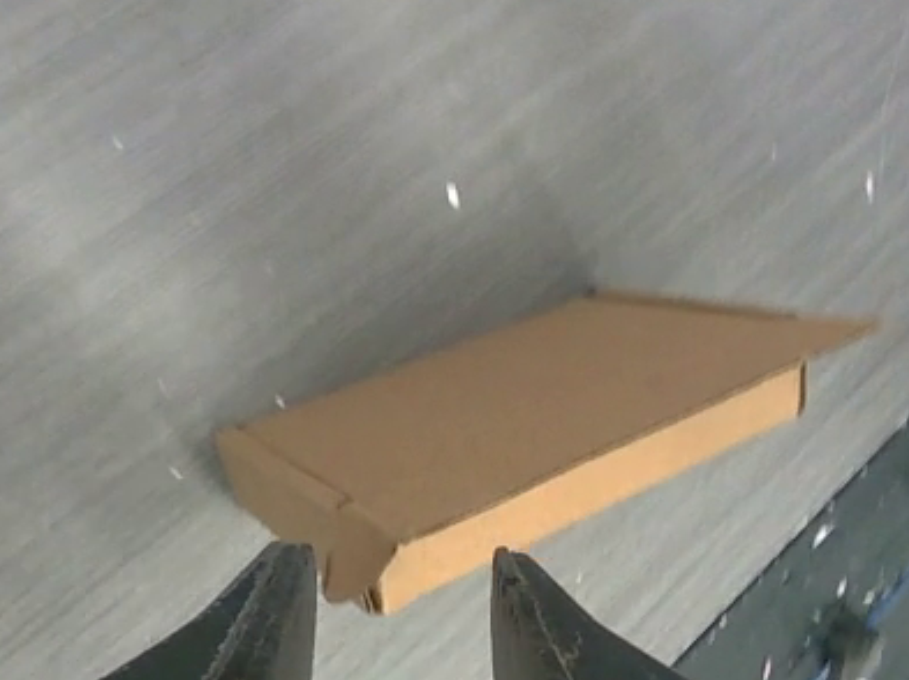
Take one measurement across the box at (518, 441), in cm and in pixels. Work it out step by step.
Actual span ≈ 14.9 cm
Edge pixels: (275, 532), (846, 321)
Span in pixels = √((846 − 275)² + (532 − 321)²) = 609 px
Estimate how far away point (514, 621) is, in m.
0.112
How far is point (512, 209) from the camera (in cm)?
28.1
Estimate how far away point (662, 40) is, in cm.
29.7
